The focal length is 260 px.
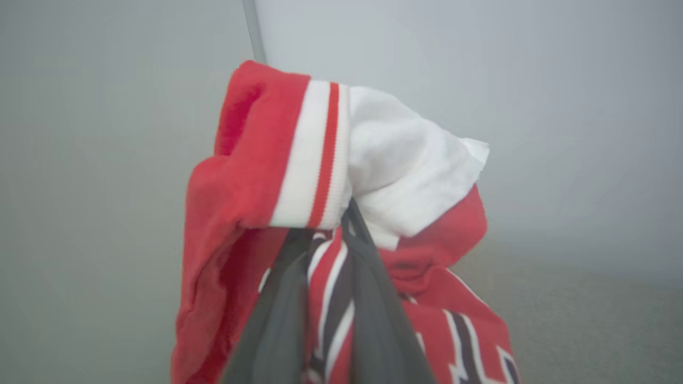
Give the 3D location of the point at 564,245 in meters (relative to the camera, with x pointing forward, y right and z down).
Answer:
(0.479, 0.421, 0.115)

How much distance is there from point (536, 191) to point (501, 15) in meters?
0.29

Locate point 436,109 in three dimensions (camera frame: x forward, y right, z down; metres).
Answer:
(0.454, 0.166, -0.131)

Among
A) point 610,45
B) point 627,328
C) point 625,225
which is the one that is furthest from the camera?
point 625,225

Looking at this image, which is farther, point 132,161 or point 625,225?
point 625,225

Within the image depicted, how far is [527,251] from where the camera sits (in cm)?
51.5

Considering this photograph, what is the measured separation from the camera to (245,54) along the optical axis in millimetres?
447

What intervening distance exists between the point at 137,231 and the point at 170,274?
77mm

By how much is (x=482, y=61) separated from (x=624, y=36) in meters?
0.17

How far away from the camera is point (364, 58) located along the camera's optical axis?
18.02 inches

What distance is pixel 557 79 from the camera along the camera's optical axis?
36.7 centimetres

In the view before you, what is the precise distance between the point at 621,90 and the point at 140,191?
685 millimetres

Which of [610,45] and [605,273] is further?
[605,273]

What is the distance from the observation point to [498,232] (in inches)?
20.46

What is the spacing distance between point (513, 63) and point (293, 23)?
371 mm

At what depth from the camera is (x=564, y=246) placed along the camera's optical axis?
480 millimetres

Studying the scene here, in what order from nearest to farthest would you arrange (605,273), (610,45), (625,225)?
(610,45), (625,225), (605,273)

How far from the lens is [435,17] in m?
0.39

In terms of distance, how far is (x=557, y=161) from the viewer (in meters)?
0.42

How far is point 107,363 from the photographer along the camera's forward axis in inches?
12.85

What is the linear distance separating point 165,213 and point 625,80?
0.67 metres

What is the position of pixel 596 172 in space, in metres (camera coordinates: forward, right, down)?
(0.401, 0.407, -0.019)

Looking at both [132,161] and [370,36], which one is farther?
[370,36]
